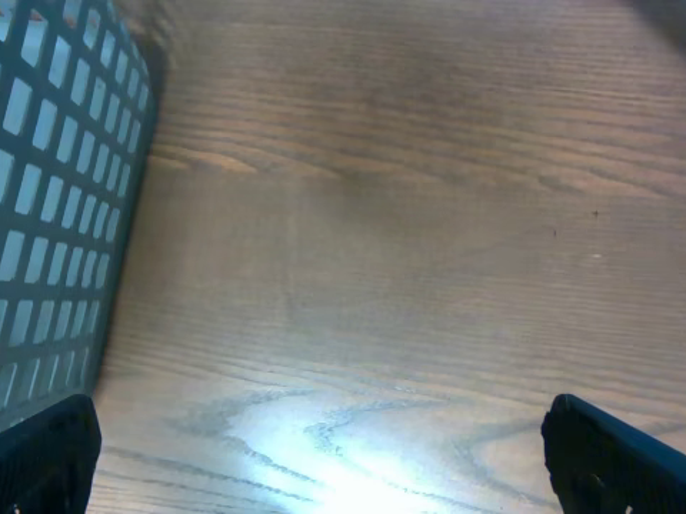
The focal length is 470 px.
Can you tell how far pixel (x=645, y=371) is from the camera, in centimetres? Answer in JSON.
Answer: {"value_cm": 38.1}
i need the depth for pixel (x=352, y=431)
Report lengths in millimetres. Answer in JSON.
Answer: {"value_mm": 379}
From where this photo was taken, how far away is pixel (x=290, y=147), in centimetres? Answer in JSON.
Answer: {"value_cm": 40.9}
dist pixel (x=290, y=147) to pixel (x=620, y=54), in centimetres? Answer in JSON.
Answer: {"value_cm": 29.8}
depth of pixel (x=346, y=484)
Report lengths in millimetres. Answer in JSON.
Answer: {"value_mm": 374}
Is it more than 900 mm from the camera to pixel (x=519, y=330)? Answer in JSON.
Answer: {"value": false}
